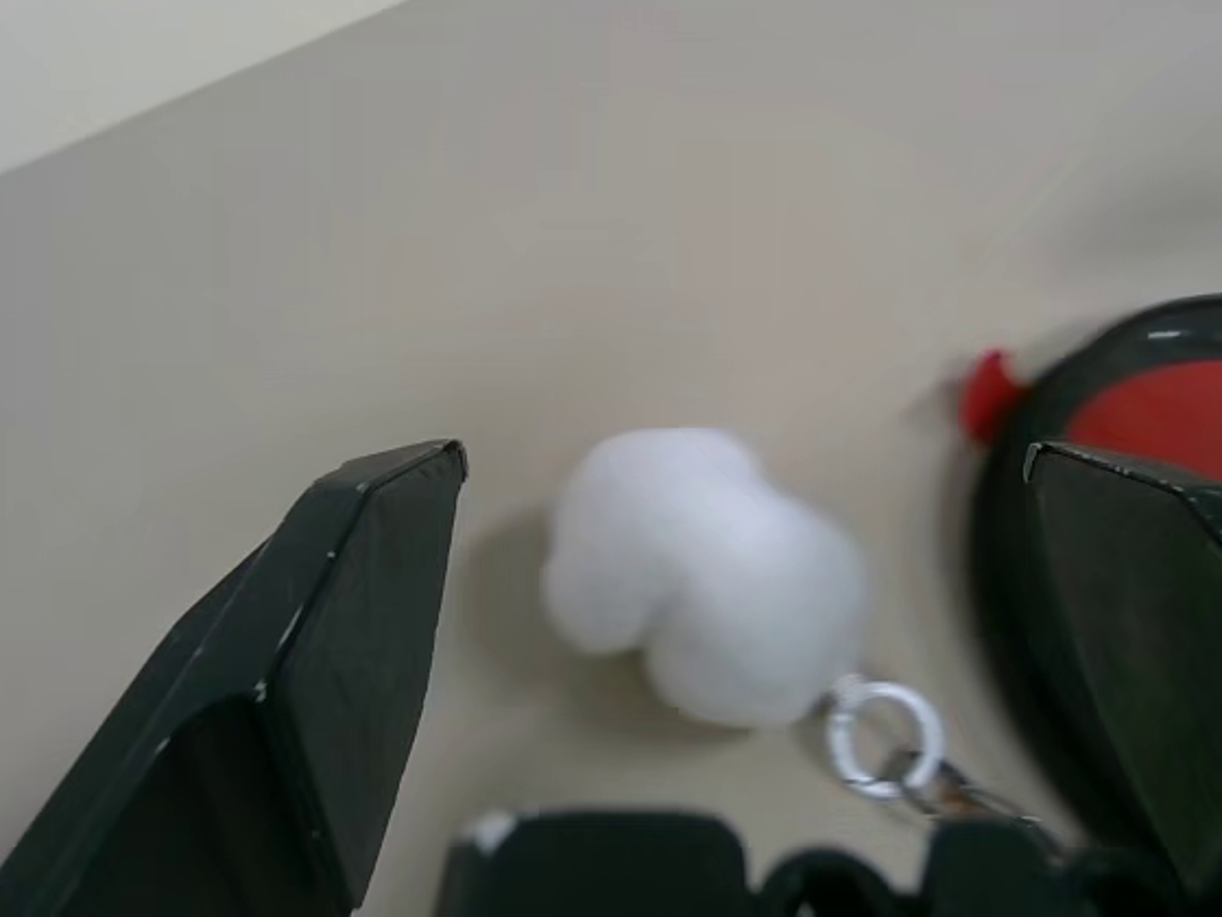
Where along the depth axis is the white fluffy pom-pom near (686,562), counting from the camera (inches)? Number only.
6.3
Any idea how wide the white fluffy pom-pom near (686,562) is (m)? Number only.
0.044
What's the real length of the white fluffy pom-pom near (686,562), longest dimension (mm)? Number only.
67
